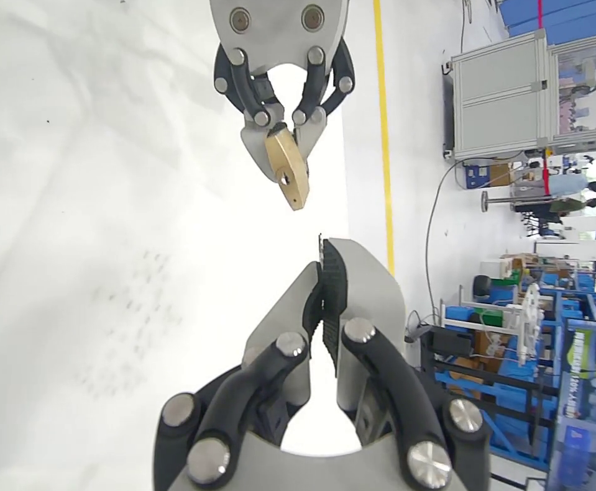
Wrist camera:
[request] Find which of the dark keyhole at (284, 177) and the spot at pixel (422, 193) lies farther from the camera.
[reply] the spot at pixel (422, 193)
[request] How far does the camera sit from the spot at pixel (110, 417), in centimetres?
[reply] roughly 27.0cm
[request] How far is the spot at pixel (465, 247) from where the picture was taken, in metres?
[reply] roughly 3.508m
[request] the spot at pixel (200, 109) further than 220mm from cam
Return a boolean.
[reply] true
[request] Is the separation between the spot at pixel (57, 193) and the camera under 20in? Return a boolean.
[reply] true
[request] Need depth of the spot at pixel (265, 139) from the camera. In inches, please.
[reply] roughly 6.9in
